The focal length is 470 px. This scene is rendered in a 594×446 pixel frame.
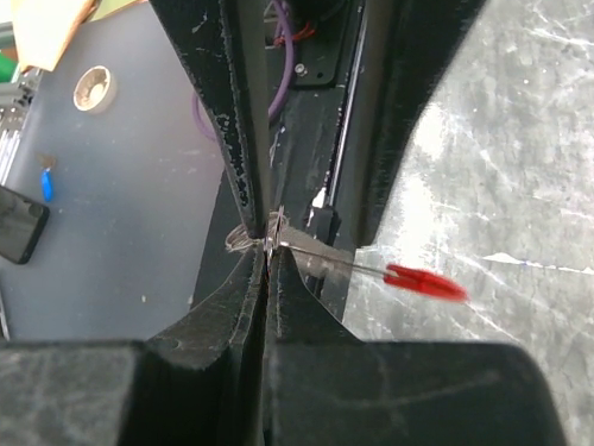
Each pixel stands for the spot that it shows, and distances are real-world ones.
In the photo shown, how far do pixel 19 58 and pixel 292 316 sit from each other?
2.322 ft

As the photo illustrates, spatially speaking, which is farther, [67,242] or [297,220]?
[67,242]

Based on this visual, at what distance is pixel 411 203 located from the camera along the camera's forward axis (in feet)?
1.30

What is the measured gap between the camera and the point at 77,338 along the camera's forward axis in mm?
512

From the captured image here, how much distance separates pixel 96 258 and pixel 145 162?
0.405ft

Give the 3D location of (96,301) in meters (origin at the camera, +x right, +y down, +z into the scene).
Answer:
(-0.221, 0.086, 0.514)

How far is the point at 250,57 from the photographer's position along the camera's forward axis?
97 millimetres

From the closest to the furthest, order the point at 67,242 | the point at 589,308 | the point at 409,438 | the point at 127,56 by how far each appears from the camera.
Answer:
the point at 409,438, the point at 589,308, the point at 67,242, the point at 127,56

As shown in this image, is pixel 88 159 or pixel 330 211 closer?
pixel 330 211

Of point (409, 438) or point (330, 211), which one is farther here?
point (330, 211)

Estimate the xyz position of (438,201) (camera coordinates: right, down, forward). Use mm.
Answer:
(116, -18, 386)

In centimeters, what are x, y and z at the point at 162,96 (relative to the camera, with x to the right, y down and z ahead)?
(-16.4, -15.3, 55.4)

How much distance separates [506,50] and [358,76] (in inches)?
5.26

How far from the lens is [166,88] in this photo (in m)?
0.56

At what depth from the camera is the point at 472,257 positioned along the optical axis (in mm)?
364

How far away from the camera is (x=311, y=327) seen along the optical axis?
8.5 cm

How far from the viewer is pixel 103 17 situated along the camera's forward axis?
2.122 ft

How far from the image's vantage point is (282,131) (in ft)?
1.53

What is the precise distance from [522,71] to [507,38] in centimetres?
3.6

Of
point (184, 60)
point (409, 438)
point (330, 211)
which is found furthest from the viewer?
point (330, 211)

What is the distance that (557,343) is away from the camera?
0.33m

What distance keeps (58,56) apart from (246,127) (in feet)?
2.15

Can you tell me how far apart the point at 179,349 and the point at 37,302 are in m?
0.57
